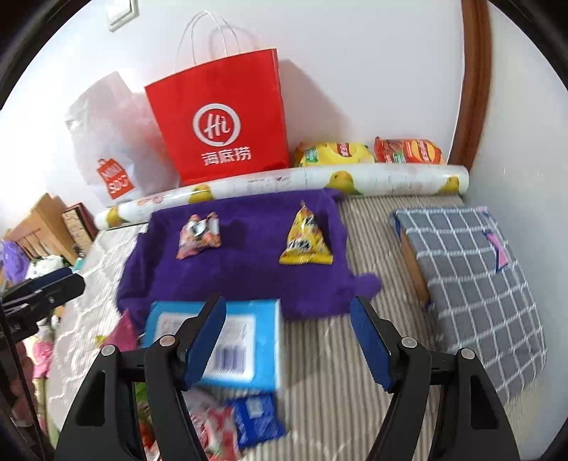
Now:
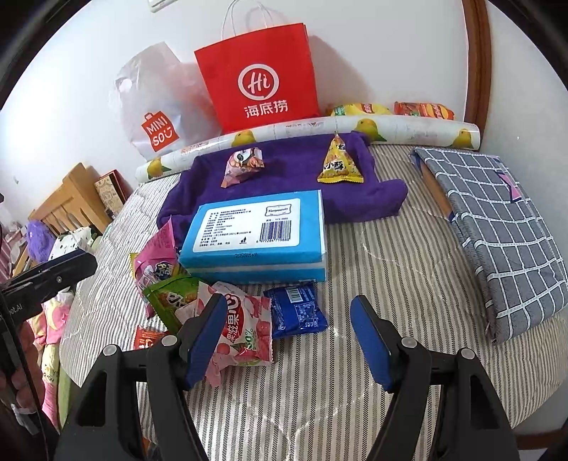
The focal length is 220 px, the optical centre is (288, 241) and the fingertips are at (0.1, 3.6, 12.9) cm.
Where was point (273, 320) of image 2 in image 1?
[236, 428]
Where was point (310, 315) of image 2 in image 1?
[270, 428]
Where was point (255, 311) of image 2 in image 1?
[219, 425]
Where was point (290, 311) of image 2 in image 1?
[251, 424]
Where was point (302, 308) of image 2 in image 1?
[262, 422]
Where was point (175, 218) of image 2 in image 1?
[132, 306]
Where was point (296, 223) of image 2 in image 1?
[251, 353]
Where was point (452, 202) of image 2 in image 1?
[432, 294]
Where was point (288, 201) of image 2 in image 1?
[243, 317]
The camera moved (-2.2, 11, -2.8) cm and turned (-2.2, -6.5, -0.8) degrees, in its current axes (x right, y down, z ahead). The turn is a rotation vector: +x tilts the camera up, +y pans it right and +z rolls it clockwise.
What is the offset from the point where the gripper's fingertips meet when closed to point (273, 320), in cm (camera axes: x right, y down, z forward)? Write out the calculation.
Same point in image 1: (236, 428)
Lens distortion: too large to triangulate
Depth by eye: about 19.2 cm
Right of the camera: about -1.4 cm
Down from the camera: about 7.3 cm
Offset = (right, down, depth) - fingertips = (-1.4, 7.3, 19.2) - (0.1, 3.6, 12.9) = (-1.5, 3.7, 6.3) cm
Would closing now pinch that exact spot? no
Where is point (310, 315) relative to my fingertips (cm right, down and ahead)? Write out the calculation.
Same point in image 1: (270, 428)
Lens distortion: too large to triangulate
Depth by eye: about 19.2 cm
Right of the camera: about 2.0 cm
Down from the camera: about 6.8 cm
Offset = (right, down, depth) - fingertips = (2.0, 6.8, 19.2) - (0.1, 3.6, 12.9) = (1.9, 3.2, 6.3) cm
Would closing now pinch that exact spot? no
